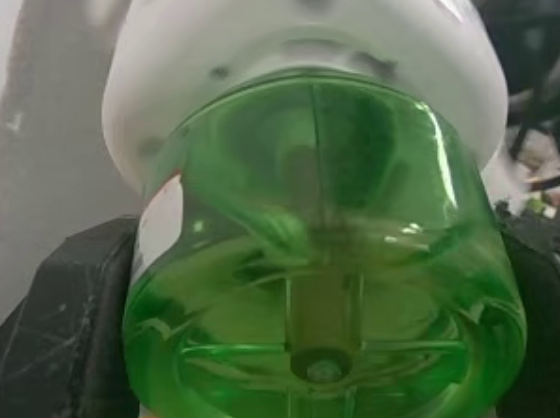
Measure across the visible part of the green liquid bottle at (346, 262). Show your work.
Physical size ≈ 3.8 cm
Edges: (123, 326), (493, 221)
Size in pixels = √((493 − 123)² + (326 − 221)²) = 385 px
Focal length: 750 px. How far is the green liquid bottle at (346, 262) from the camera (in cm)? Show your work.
Depth = focal length × physical size ÷ size in pixels = 750 × 3.8 ÷ 385 = 7.4 cm
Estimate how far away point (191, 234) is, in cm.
7.1
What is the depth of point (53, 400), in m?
0.06
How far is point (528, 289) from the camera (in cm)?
7.7
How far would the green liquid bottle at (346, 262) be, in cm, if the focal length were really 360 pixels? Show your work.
Depth = focal length × physical size ÷ size in pixels = 360 × 3.8 ÷ 385 = 3.6 cm
